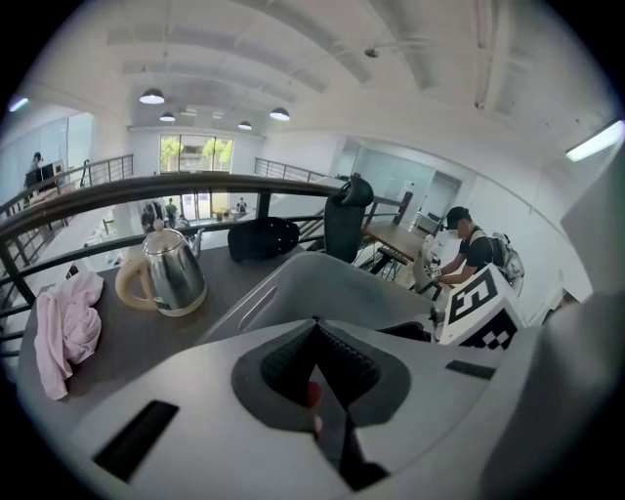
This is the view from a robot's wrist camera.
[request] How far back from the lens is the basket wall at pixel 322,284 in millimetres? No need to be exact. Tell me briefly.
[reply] Depth: 254 mm.
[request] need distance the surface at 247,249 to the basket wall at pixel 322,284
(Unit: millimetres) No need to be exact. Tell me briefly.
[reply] My estimate is 402 mm.
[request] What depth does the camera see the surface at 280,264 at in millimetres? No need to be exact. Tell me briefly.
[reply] It's roughly 557 mm from the lens.
